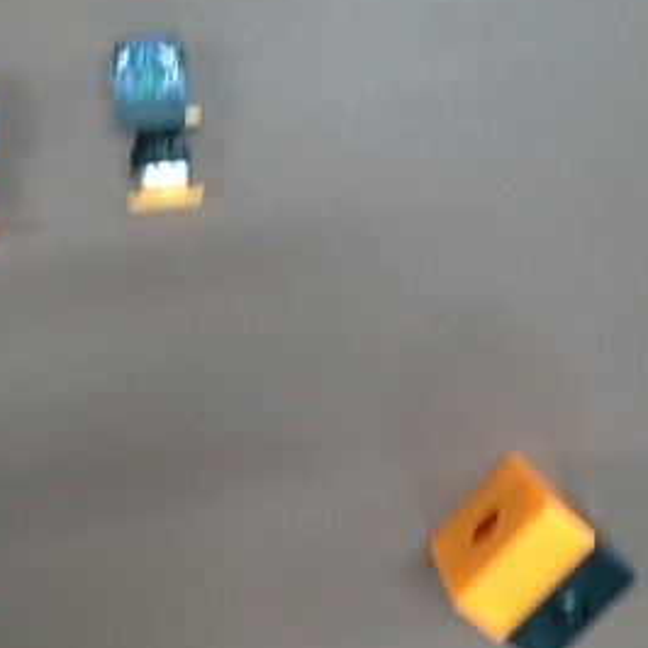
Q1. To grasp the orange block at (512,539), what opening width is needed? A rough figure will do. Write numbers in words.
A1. Three inches

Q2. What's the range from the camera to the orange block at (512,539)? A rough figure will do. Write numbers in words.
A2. Nineteen inches

